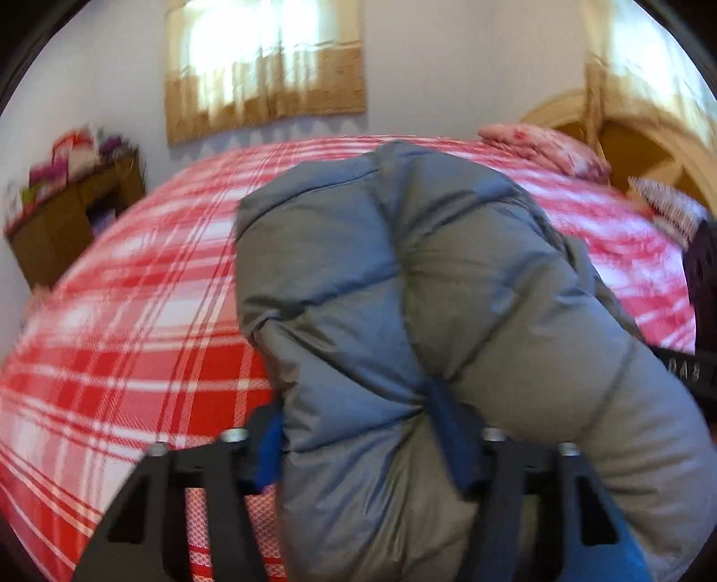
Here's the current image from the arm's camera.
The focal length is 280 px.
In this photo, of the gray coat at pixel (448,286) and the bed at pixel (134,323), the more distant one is the bed.
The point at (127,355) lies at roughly 169 millimeters from the camera.
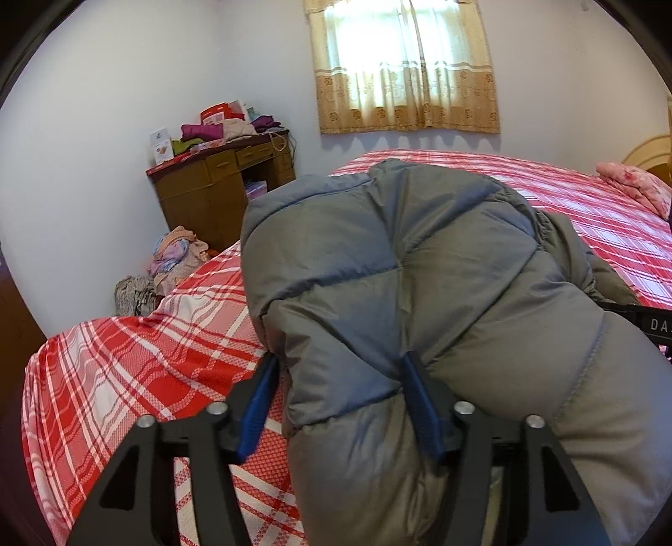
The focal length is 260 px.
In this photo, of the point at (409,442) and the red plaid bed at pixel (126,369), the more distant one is the red plaid bed at pixel (126,369).
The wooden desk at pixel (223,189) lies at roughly 1388 millimeters from the camera.
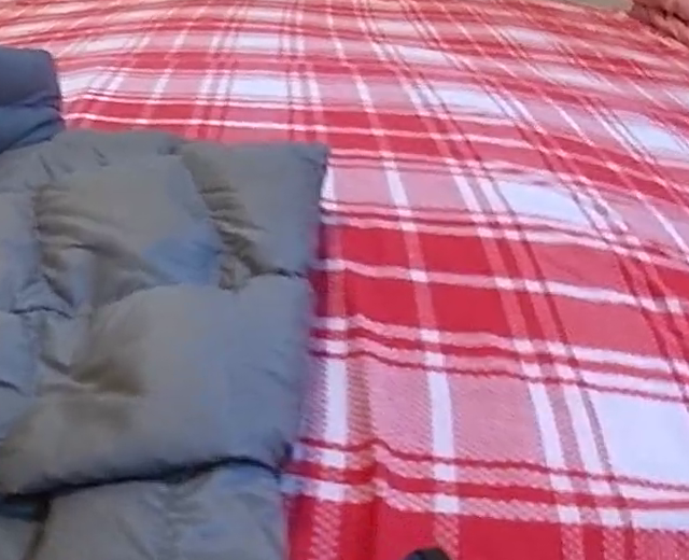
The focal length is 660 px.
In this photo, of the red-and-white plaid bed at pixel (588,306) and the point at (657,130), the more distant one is the point at (657,130).
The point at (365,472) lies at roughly 195 millimeters from the camera.
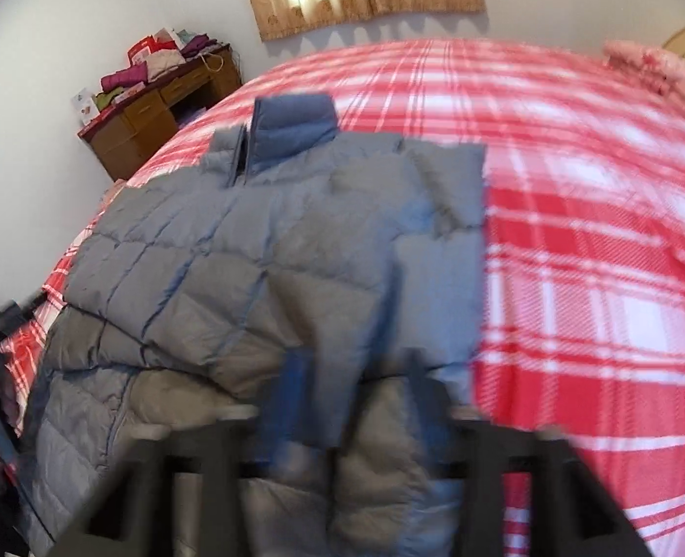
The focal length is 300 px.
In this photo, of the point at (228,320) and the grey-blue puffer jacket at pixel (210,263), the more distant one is the grey-blue puffer jacket at pixel (210,263).
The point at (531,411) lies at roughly 122 millimeters from the camera.
